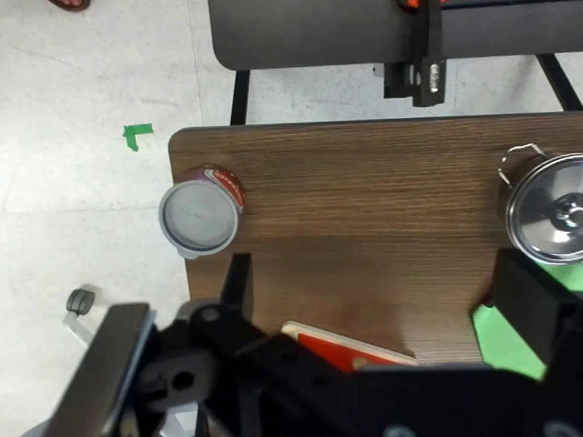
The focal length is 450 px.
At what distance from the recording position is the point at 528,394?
0.270 feet

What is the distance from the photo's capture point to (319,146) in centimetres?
38.5

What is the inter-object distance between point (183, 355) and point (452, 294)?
368 millimetres

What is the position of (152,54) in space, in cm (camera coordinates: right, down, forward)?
(-32.1, -37.9, 103.9)

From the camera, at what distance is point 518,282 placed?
14.2 centimetres

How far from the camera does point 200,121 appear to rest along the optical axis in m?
1.08

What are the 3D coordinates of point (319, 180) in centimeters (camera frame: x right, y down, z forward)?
(2.5, -3.4, 39.6)

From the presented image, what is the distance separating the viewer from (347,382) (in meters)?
0.08

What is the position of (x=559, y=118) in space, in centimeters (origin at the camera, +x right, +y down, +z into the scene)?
(21.7, -8.1, 35.6)

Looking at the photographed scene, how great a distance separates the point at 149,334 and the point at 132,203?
113.7 cm

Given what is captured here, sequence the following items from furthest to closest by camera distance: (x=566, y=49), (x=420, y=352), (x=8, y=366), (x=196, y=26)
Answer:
(x=8, y=366) > (x=196, y=26) > (x=420, y=352) > (x=566, y=49)

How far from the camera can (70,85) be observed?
3.540 feet

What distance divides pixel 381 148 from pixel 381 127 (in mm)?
18

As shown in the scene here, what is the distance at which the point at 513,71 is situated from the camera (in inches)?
38.95

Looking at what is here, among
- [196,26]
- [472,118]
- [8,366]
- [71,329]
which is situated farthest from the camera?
[8,366]

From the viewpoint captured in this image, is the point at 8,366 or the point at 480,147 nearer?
the point at 480,147

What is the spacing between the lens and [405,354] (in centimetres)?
46.3

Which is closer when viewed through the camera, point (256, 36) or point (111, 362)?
point (111, 362)

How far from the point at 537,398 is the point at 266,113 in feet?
3.37

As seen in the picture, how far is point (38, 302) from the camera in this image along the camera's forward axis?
4.317 feet

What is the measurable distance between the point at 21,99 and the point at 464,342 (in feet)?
3.73

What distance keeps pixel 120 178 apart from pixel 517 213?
101.6 centimetres

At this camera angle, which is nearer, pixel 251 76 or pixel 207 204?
pixel 207 204
